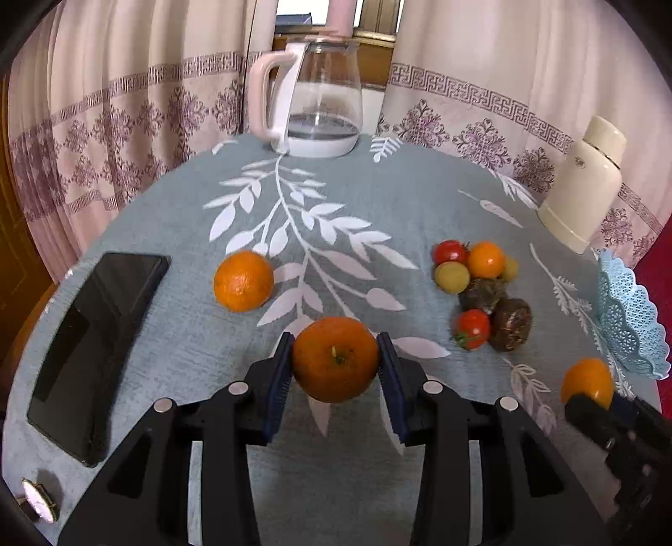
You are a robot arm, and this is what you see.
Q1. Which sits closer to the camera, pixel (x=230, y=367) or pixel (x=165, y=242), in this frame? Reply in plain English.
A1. Closer: pixel (x=230, y=367)

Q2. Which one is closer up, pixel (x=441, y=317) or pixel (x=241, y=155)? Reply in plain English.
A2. That's pixel (x=441, y=317).

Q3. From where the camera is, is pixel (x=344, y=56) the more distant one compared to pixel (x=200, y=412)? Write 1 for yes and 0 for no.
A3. 1

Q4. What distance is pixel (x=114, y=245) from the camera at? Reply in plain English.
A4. It's roughly 177 mm from the lens.

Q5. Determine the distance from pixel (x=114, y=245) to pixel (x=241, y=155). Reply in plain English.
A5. I get 220 mm.

